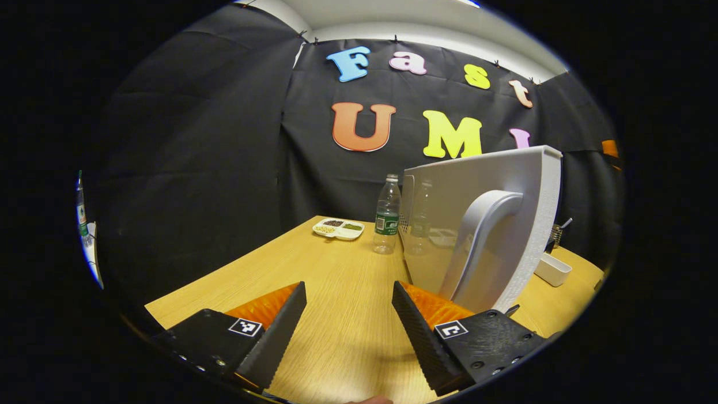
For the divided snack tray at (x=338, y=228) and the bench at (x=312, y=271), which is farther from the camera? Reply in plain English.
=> The divided snack tray, by depth.
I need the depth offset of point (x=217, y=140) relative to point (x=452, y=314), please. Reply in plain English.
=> My estimate is 0.402 m.
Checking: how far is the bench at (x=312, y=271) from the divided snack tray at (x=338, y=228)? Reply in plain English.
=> 0.253 m
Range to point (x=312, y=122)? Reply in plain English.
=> The depth is 0.761 m.
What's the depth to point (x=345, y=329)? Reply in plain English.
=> Somewhere near 0.176 m.
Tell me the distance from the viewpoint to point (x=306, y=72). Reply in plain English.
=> It's roughly 0.727 m from the lens.
